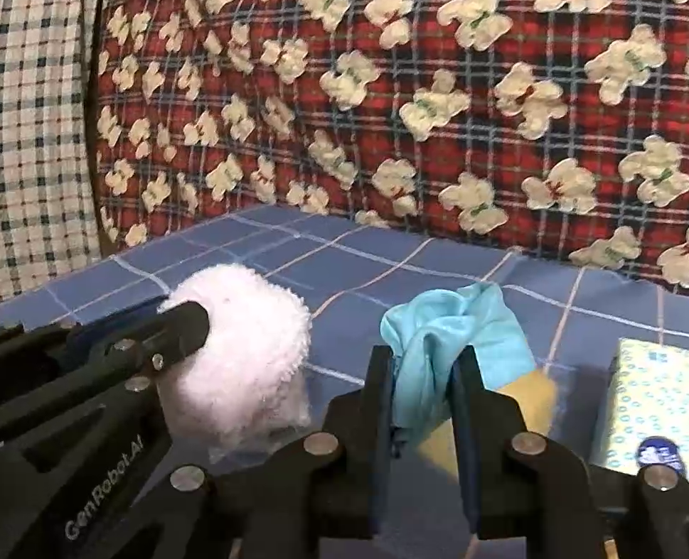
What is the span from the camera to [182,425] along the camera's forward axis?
14.4 cm

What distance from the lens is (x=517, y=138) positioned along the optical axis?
39.3cm

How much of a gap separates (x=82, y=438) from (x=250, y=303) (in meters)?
0.10

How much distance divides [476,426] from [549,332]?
10.54 inches

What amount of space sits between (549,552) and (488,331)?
0.258 ft

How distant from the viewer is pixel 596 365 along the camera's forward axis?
0.903 ft

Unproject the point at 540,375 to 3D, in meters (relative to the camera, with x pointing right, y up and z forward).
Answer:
(0.089, -0.046, 0.185)

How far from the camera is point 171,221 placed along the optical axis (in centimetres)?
79.2

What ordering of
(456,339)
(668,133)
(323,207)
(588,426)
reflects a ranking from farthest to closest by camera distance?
(323,207) → (668,133) → (588,426) → (456,339)

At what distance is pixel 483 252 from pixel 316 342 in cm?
23.4

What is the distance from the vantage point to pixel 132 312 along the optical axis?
0.492 ft

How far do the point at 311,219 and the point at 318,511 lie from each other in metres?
0.52

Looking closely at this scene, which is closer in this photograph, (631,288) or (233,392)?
(233,392)

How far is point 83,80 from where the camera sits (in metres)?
0.73

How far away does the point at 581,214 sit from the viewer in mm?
391

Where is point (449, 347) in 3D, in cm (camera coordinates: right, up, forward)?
(2.8, -1.9, 11.4)

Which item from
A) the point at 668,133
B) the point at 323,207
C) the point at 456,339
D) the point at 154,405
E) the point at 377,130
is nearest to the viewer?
the point at 154,405

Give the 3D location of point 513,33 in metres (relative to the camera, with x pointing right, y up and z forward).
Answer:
(0.154, 0.235, 0.345)

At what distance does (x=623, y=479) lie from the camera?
0.07m

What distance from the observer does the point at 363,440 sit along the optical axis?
0.08m

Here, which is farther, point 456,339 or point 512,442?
point 456,339

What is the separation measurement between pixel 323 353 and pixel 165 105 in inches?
24.54

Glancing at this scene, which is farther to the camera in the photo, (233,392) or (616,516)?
(233,392)
